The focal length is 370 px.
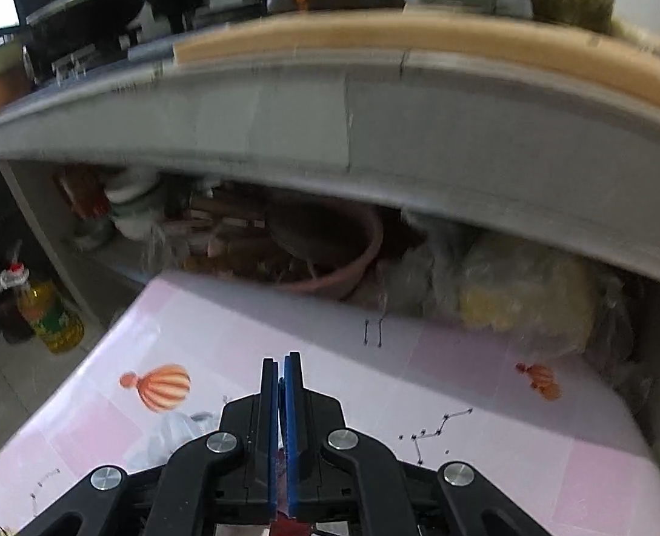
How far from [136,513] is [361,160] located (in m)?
0.19

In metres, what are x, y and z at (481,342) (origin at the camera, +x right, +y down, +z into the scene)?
(0.168, 0.079, 0.380)

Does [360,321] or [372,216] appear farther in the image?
[372,216]

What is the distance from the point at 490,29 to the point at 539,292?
0.29 meters

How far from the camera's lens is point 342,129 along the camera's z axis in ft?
0.64

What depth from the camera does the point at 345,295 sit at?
1.706ft

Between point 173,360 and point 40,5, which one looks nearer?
point 173,360

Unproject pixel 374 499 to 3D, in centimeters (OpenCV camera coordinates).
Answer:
(1.0, 4.4, 6.2)

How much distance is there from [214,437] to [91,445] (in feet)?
1.20

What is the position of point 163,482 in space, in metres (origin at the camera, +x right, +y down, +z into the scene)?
(-0.031, 0.042, 0.059)

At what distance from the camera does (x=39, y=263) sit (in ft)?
3.11

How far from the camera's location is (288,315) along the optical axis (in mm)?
425

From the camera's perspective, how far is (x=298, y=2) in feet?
0.71

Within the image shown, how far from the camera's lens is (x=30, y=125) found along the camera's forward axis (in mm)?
362

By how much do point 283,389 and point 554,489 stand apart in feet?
1.04

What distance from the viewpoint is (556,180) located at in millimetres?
156

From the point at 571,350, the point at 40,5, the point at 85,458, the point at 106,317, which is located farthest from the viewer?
the point at 106,317

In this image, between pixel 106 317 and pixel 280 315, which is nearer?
pixel 280 315

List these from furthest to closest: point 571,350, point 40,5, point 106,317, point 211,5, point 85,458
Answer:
point 106,317, point 40,5, point 211,5, point 571,350, point 85,458

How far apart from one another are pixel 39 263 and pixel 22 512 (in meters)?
0.99

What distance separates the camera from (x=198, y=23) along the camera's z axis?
41.8 cm

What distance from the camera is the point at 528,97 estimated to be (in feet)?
0.46

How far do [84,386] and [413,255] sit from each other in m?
0.48
